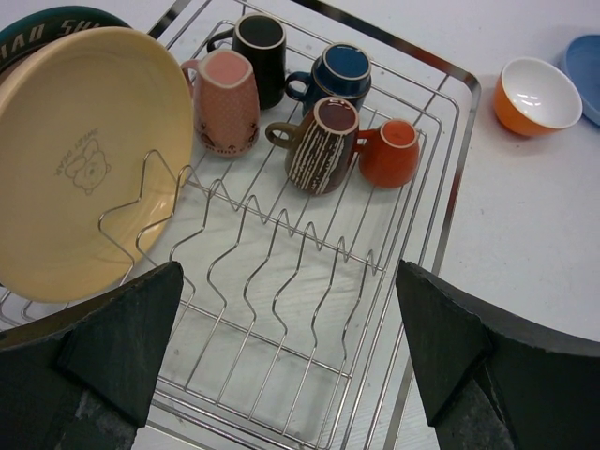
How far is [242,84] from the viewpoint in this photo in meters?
0.31

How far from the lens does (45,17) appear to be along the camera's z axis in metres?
0.20

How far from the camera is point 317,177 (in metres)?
0.36

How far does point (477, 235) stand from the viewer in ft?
1.43

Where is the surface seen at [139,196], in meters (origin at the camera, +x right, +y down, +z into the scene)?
(-0.142, -0.027, 0.311)

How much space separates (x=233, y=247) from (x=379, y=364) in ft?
0.61

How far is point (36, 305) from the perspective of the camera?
31.7 centimetres

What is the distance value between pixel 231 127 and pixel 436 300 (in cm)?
28.7

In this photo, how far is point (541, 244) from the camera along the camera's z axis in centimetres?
45.0

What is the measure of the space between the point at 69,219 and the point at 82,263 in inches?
1.48

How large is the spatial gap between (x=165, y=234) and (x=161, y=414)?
163mm

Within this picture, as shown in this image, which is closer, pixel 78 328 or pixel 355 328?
pixel 78 328

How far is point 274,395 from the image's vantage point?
0.33 m

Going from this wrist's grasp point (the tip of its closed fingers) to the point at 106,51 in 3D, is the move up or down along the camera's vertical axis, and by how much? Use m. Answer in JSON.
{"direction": "up", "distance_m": 0.135}

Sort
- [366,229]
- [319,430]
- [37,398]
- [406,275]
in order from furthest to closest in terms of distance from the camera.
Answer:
1. [366,229]
2. [319,430]
3. [406,275]
4. [37,398]

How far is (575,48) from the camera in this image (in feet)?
1.90

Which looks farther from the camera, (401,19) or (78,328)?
(401,19)

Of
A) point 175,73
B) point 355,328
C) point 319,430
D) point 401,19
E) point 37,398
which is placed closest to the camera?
point 37,398

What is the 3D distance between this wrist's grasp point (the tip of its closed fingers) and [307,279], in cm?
22.9

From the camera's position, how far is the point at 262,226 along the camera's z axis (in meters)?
0.39

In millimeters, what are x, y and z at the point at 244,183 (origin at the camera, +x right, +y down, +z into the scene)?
(-68, -49, 402)

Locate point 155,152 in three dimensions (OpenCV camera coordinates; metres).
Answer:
(-0.130, -0.065, 0.315)

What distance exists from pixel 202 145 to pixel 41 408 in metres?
0.37

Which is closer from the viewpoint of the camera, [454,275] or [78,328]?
[78,328]

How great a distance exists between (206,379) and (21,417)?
279 millimetres

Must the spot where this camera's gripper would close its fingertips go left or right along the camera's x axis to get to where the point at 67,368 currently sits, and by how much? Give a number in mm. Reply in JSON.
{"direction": "left", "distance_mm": 42}

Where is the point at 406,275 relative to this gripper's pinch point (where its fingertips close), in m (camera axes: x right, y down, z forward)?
(0.046, -0.007, -0.012)
